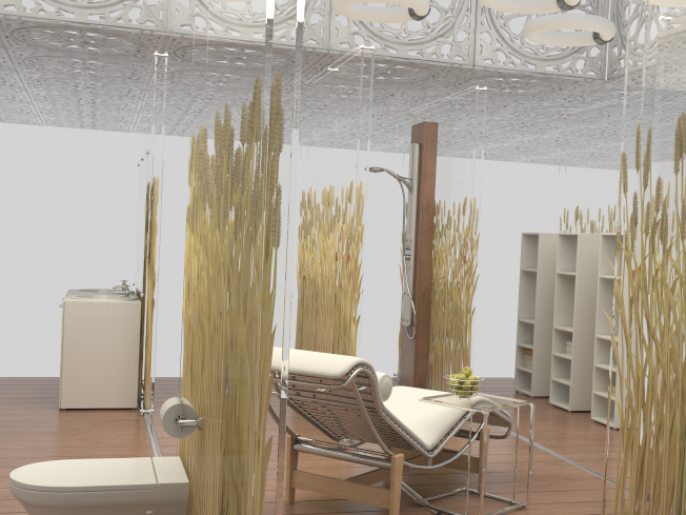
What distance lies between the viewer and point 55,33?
731cm

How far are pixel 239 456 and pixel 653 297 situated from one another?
1.33 metres

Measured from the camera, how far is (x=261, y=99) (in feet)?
7.19

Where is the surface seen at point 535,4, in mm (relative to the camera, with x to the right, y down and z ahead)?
(1356, -1782, 6545)

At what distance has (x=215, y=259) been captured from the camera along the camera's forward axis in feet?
9.57

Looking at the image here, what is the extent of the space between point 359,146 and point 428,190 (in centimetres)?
220

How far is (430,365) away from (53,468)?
5.04 metres

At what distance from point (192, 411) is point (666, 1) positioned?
1976 mm

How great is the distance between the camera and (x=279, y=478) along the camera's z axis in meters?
2.20

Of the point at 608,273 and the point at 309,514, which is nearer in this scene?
the point at 309,514

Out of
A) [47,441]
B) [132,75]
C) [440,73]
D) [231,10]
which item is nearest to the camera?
[231,10]

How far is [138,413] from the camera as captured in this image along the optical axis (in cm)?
686

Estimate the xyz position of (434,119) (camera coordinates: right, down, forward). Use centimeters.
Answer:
(82, -124, 835)

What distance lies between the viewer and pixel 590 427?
697 centimetres

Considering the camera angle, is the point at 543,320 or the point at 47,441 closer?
the point at 47,441

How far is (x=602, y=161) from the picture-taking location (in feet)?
25.9

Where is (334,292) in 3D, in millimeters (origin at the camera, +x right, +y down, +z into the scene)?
(-61, 244, 6542)

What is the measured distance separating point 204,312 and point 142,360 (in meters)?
3.82

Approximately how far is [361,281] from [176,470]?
271cm

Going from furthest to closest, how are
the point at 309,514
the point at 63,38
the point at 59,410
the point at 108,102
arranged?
the point at 108,102
the point at 63,38
the point at 59,410
the point at 309,514

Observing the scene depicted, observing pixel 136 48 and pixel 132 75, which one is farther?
pixel 132 75

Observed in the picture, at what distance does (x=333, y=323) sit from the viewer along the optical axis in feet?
21.4

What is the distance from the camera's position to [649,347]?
9.10ft
